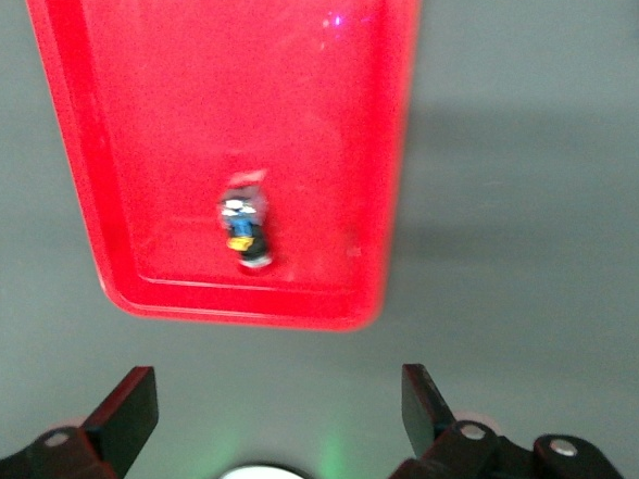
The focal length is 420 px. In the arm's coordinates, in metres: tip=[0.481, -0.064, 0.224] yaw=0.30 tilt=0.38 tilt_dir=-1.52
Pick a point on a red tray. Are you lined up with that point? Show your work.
Red tray: pixel (193, 77)
Spot straight below the gripper: (319, 189)
Offset right in the picture: about -0.099 m
Offset up in the picture: about 0.094 m
Picture right, in the arm's axes = (cos(yaw), sin(yaw)) = (cos(0.30), sin(0.30)) = (0.955, 0.296)
Picture up, in the arm's axes = (-sin(yaw), cos(yaw)) = (-0.296, 0.955)
Move = offset right * picture right + offset up * picture up = -0.099 * (0.955, 0.296) + 0.094 * (-0.296, 0.955) = (-0.122, 0.060) m
Goal = tip + move = (0.481, -0.064) + (-0.122, 0.060) = (0.359, -0.004) m
Length of the move = sqrt((-0.122)^2 + 0.060^2) = 0.136 m
Lined up (within 0.02 m)? 0.136 >= 0.02, so no
